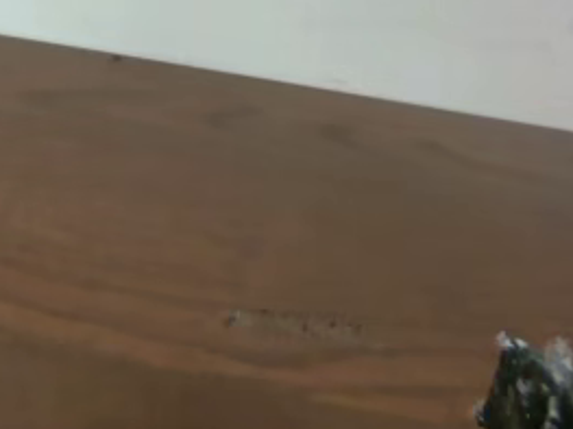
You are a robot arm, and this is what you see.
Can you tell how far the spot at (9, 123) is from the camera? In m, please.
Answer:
It's about 0.450 metres away.
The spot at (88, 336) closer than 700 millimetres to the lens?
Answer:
Yes.
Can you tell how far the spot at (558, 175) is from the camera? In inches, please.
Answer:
The camera is 22.4 inches from the spot at (558, 175).
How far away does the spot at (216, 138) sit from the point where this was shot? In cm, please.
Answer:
49.8 centimetres or so.
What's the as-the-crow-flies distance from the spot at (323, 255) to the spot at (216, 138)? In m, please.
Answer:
About 0.130 metres.
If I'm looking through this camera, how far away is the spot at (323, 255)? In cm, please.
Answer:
41.7 centimetres, roughly.
